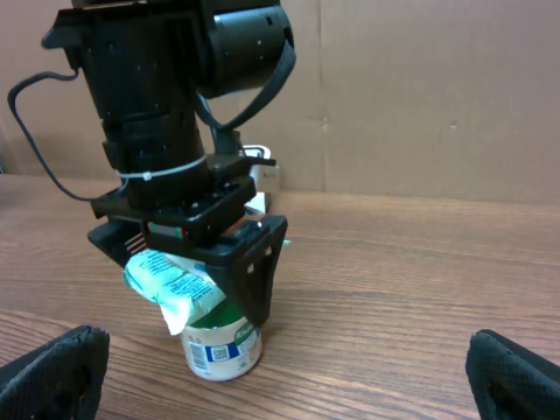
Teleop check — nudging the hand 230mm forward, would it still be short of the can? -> no
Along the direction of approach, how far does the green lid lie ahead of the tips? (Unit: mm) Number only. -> 152
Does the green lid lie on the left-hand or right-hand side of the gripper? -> left
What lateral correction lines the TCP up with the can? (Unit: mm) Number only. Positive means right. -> -51
